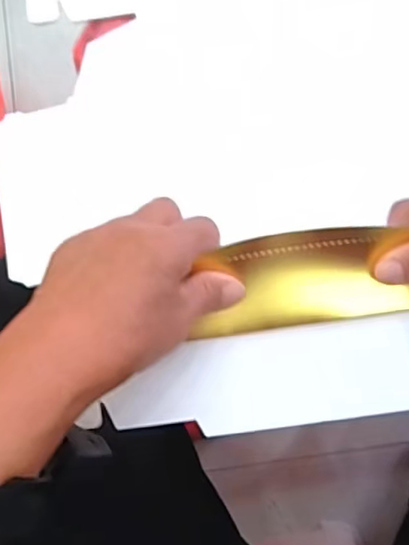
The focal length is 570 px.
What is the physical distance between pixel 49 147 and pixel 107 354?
0.20 meters

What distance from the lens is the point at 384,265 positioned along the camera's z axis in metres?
0.35

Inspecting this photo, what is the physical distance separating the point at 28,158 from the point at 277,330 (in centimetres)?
20.5

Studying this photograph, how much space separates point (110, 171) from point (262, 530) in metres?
0.57

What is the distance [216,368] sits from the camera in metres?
0.36

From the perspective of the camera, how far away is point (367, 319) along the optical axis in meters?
0.36

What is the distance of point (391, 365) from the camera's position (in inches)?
14.15

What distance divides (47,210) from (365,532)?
24.35 inches

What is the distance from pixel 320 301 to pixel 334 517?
521mm

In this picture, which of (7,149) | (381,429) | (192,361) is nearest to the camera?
(192,361)

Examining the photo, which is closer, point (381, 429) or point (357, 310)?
point (357, 310)

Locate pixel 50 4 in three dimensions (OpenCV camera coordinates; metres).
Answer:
(-0.104, -0.179, 0.411)

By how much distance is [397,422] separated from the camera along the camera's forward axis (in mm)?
763

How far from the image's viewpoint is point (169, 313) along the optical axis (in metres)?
0.29

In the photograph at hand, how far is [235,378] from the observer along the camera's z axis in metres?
0.36

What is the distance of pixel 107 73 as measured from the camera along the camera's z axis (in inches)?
15.82

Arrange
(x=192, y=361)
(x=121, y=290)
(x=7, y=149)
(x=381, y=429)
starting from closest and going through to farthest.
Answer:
(x=121, y=290), (x=192, y=361), (x=7, y=149), (x=381, y=429)

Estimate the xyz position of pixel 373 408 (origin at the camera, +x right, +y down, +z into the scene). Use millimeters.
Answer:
(108, 88, 358)

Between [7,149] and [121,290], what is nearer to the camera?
[121,290]

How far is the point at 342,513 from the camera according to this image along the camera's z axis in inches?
29.96

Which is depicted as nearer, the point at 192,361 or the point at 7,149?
the point at 192,361

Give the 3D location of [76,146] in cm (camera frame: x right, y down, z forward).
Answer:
(-8.8, -8.4, 40.5)

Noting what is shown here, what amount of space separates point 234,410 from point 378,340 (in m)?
0.10
